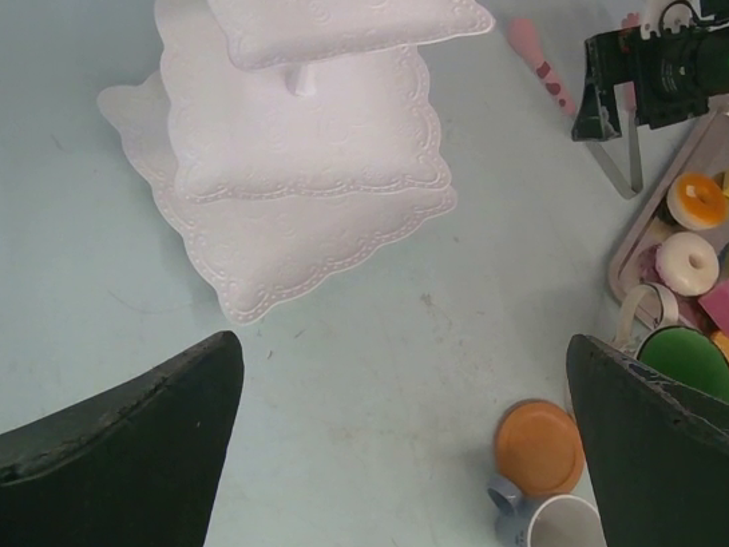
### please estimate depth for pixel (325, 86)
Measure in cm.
43.2cm.

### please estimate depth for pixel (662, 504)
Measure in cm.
9.2cm.

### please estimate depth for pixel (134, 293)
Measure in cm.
49.4cm.

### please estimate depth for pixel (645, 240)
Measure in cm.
60.8cm.

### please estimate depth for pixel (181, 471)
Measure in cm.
11.1cm.

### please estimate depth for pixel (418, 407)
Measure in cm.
51.2cm.

